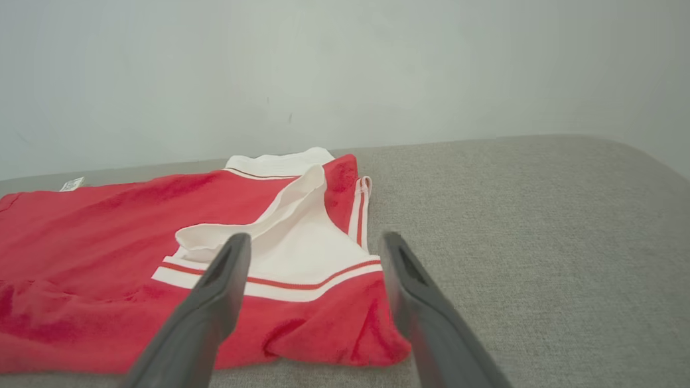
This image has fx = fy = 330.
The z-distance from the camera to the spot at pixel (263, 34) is 482 millimetres.
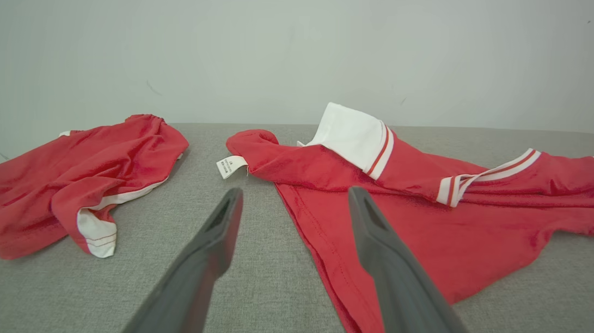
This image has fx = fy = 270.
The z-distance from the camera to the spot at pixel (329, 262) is 209 millimetres.
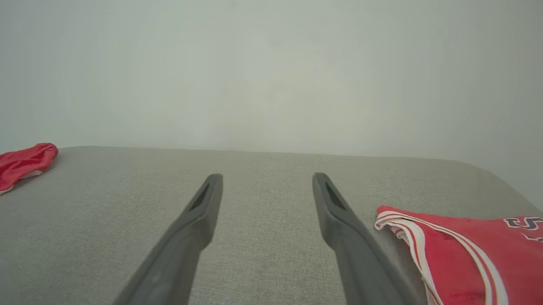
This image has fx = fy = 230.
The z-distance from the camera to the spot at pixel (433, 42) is 441 millimetres.
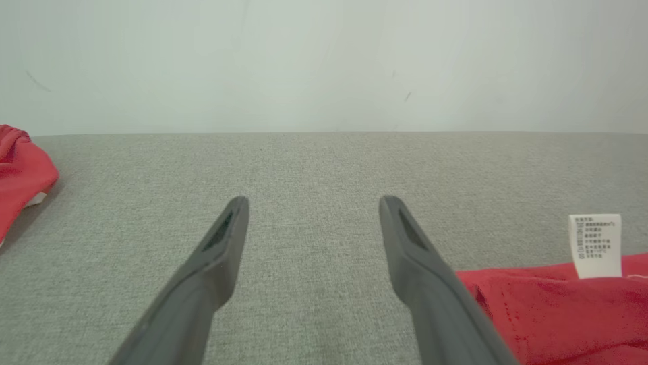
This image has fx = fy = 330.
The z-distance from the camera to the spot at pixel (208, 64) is 458 millimetres.
